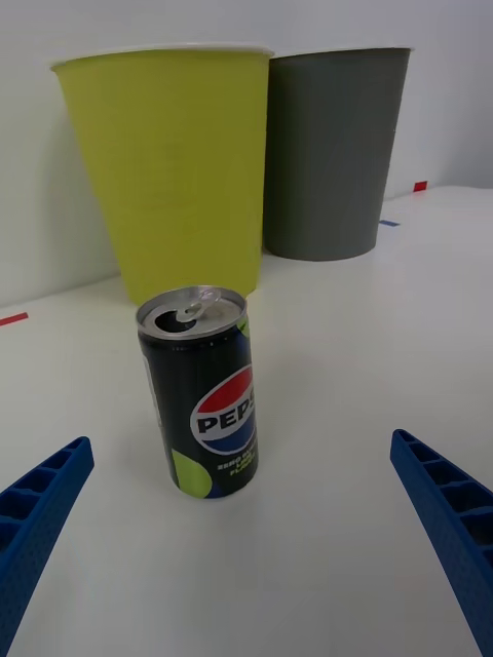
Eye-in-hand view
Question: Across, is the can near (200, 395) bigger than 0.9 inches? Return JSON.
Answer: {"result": true}

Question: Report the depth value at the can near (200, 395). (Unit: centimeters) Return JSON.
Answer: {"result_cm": 18.2}

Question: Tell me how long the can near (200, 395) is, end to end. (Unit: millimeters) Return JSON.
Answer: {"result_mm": 113}

